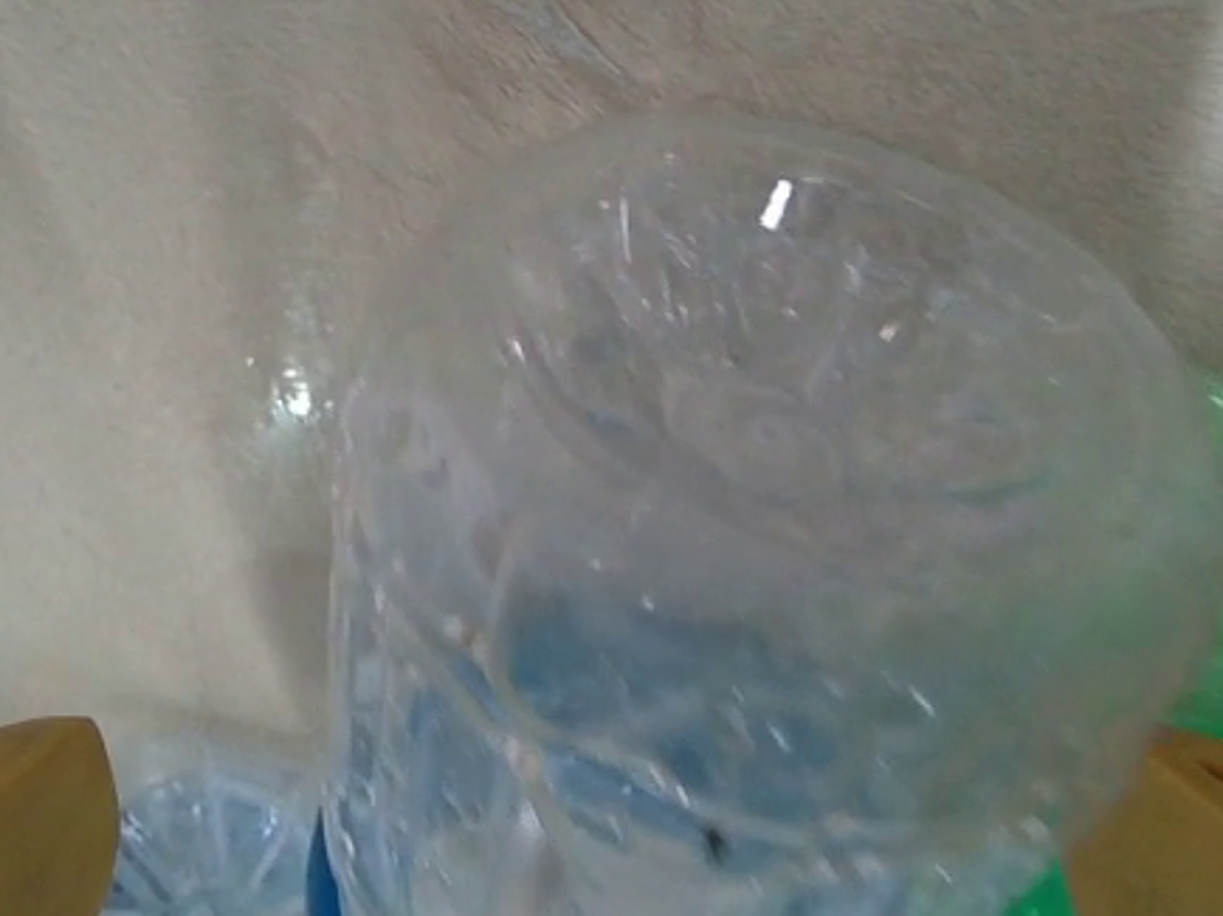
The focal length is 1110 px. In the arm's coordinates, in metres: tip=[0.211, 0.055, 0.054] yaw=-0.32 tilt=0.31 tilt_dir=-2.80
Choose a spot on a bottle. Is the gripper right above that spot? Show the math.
Bottle: pixel (784, 520)
Going straight down, the gripper lands at: (681, 449)
Gap right in the picture: about 0.013 m
Gap up in the picture: about 0.012 m (as if seen from straight overhead; perspective puts the point's pixel below the landing spot)
Picture right, in the arm's axes = (cos(yaw), sin(yaw)) = (cos(-0.32), sin(-0.32)) = (0.949, -0.315)
Picture up, in the arm's axes = (-sin(yaw), cos(yaw)) = (0.315, 0.949)
Move = gap right * picture right + gap up * picture up = 0.013 * (0.949, -0.315) + 0.012 * (0.315, 0.949) = (0.016, 0.007) m
New position = tip + move = (0.211, 0.055) + (0.016, 0.007) = (0.227, 0.062) m
Length of the move = sqrt(0.016^2 + 0.007^2) = 0.017 m
Lined up (within 0.02 m)? 0.017 < 0.02, so yes
